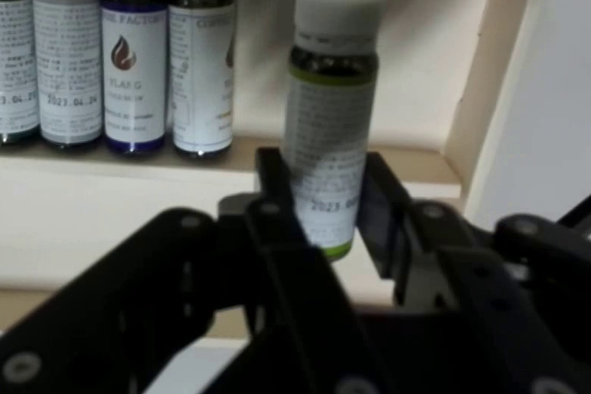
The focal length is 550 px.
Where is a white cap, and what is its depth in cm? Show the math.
Pixel: (337, 5)
Endpoints: (295, 16), (380, 21)
Apparent size = √((380 - 295)² + (21 - 16)²) = 85 px
Physical size ≈ 2.3 cm
Distance = focal length × physical size / apparent size = 550 × 2.3 / 85 = 14.9 cm
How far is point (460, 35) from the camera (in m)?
0.219
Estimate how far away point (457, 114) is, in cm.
23.2
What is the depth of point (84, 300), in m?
0.095
